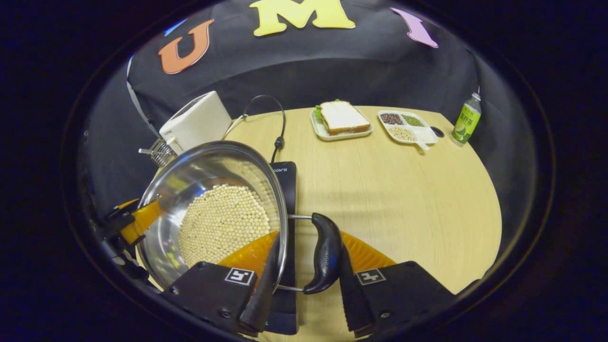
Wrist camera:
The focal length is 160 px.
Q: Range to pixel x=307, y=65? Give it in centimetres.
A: Around 42.5 cm.
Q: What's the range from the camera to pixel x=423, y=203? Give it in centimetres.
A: About 22.4 cm from the camera.
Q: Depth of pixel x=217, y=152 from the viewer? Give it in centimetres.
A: 21.0 cm, roughly.
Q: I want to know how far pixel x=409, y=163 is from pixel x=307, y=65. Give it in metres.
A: Around 0.503 m, point to point.
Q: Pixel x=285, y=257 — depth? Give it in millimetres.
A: Roughly 100 mm.
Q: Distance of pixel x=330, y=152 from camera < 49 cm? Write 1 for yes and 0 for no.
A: 1
